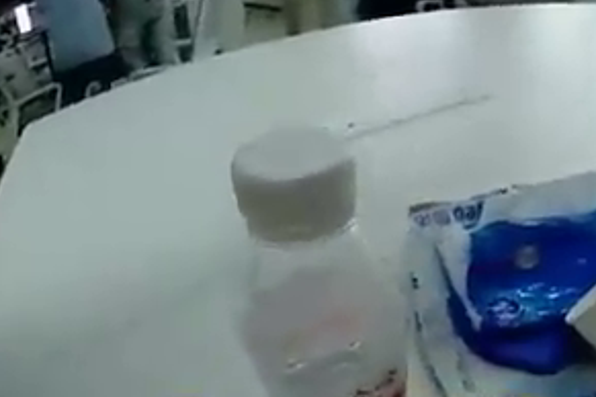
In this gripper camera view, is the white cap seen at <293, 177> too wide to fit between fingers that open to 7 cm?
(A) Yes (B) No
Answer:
(B) No
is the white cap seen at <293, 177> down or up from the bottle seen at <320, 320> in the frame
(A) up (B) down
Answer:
(A) up
